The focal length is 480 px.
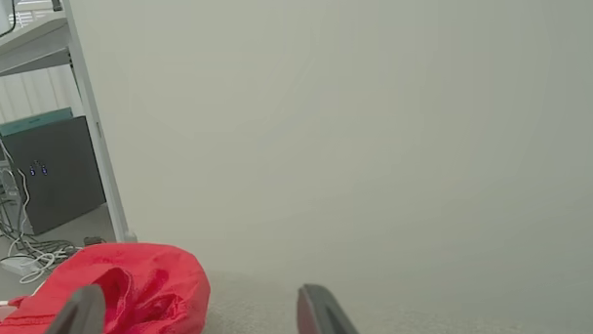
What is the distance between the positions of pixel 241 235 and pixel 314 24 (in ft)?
1.247

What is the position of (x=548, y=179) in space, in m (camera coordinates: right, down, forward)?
(0.287, 0.019, 0.634)

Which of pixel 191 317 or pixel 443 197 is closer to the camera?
pixel 191 317

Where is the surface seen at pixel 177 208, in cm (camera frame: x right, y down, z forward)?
(-24.2, 8.1, 96.7)

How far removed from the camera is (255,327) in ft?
1.291

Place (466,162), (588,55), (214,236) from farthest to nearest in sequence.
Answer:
(214,236) > (466,162) > (588,55)

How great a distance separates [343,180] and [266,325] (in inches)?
15.61

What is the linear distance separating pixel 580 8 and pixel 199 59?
0.521 meters

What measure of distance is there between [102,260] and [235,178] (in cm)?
50.9

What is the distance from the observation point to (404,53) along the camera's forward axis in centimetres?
68.7

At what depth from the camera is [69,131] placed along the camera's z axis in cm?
192.5

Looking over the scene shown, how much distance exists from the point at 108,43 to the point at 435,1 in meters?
0.606

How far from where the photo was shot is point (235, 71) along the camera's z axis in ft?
2.681

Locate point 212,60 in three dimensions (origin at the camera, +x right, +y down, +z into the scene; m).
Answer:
(-0.144, -0.178, 0.836)

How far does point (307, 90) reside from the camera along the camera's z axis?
76.3 centimetres

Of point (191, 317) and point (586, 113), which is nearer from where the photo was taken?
point (191, 317)

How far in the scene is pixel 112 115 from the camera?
999 mm

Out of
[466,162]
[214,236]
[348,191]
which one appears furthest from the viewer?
[214,236]

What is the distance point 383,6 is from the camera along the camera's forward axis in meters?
0.687

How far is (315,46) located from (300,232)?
0.291 m

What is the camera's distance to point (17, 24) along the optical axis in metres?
1.348

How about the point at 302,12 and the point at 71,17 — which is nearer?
the point at 302,12

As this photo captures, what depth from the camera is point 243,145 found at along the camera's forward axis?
2.776ft
